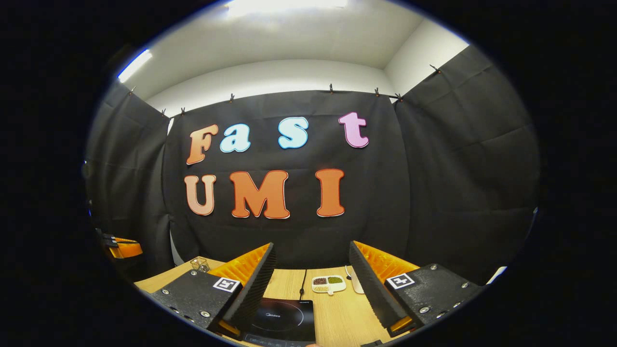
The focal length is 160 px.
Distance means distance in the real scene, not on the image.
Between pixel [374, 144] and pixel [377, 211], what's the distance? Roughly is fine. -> 52cm.
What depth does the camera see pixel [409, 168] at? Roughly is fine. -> 95cm.
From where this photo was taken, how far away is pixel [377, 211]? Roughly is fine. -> 90cm.
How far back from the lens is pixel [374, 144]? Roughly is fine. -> 99cm.
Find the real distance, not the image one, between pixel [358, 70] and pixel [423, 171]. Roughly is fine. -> 250cm.
